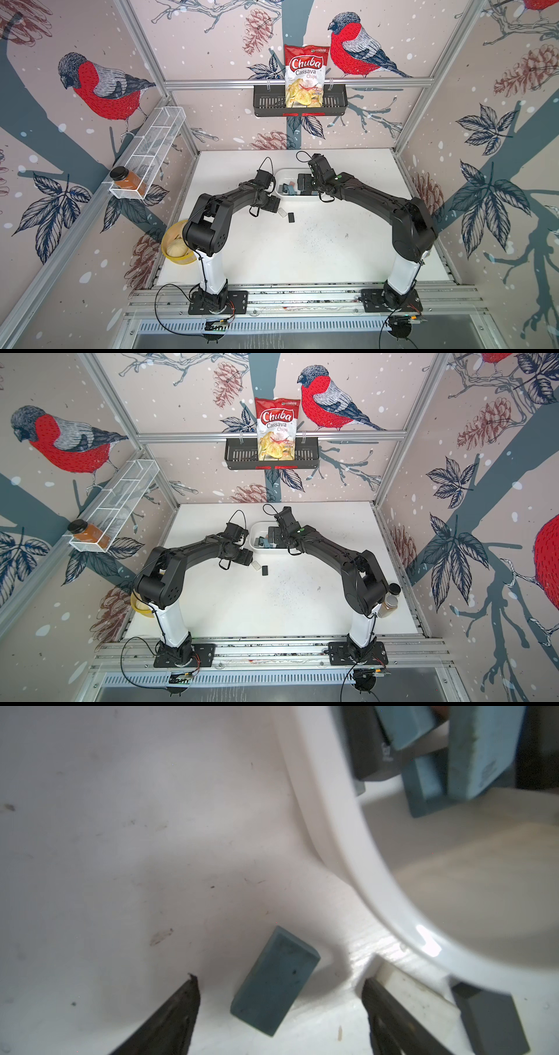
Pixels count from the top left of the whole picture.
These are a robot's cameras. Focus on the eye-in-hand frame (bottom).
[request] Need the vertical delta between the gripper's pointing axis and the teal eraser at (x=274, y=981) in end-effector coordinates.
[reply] 0.5 centimetres up.
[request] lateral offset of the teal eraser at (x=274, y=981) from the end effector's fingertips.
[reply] 0.2 centimetres left.
